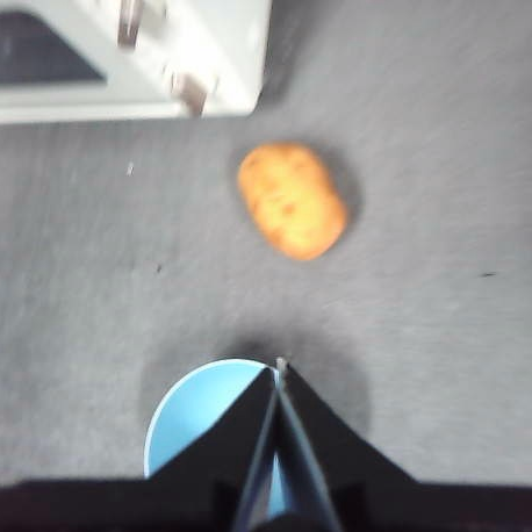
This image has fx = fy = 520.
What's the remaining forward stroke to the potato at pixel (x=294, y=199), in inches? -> 8.8 in along the approach axis.
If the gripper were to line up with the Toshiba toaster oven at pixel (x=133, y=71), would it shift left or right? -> I'm going with left.
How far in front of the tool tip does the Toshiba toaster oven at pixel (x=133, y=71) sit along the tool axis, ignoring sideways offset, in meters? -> Looks like 0.273 m.
